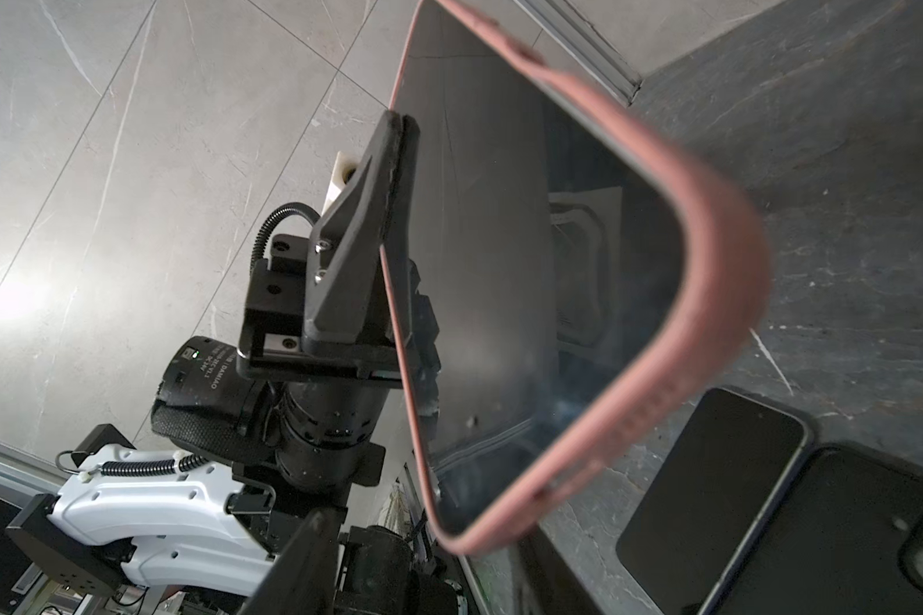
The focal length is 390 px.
What side-to-side motion aligns the claw with the black phone case at [826, 588] in centimetres? Count left as positive.
Answer: -20.7
how far away is the black phone case at [826, 588] from the camera in this shot
Measure in centimetres.
Answer: 20.2
Up or down in my own frame, to aim at the black phone case at [826, 588]?
Answer: down
